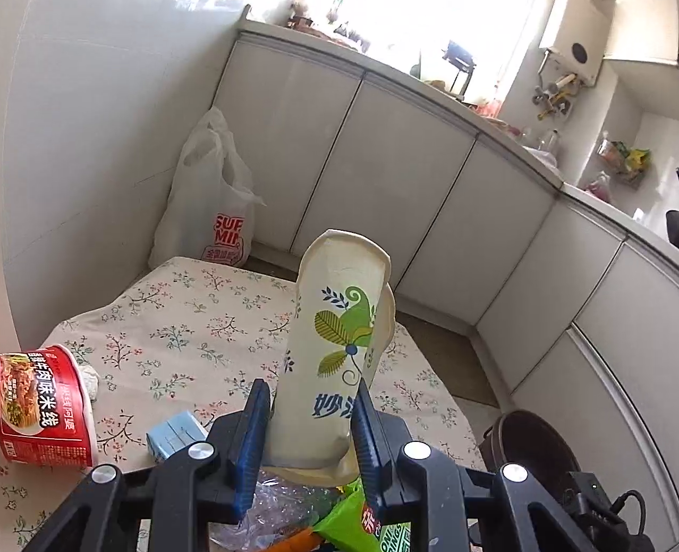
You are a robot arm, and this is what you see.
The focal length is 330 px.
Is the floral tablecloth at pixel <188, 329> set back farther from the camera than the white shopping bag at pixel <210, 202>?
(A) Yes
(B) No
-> B
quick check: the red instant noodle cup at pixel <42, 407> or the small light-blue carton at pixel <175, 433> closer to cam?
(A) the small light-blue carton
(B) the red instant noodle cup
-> B
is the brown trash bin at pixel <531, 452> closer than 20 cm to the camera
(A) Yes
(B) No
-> B
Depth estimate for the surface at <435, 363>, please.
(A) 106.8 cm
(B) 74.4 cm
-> A
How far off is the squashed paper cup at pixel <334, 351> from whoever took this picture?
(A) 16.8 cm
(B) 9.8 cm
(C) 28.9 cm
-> B
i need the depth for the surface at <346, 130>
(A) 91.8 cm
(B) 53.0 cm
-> A
